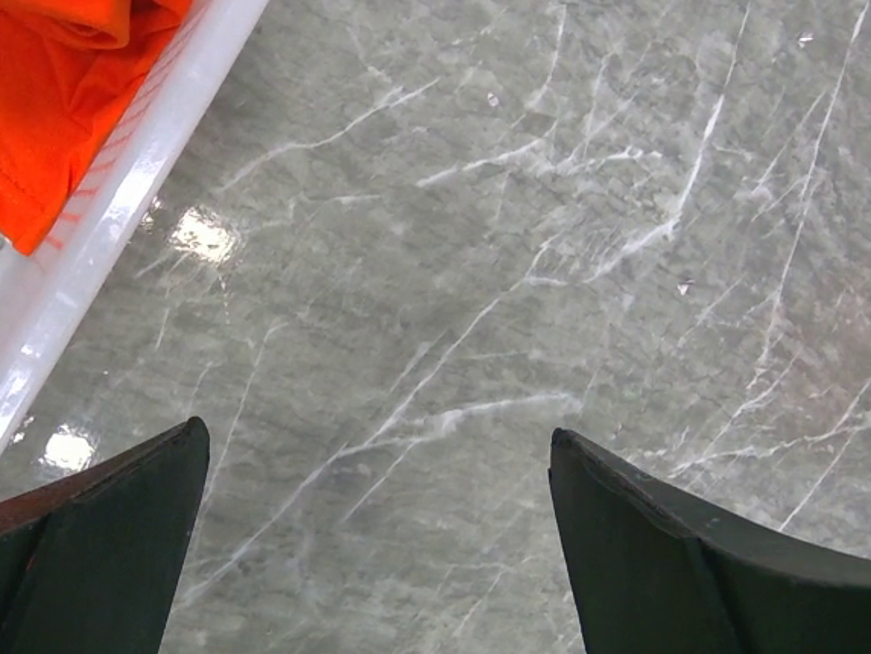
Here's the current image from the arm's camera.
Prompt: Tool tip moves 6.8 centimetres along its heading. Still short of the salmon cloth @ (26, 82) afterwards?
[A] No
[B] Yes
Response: [B]

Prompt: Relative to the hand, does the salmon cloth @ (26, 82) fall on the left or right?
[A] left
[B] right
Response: [A]

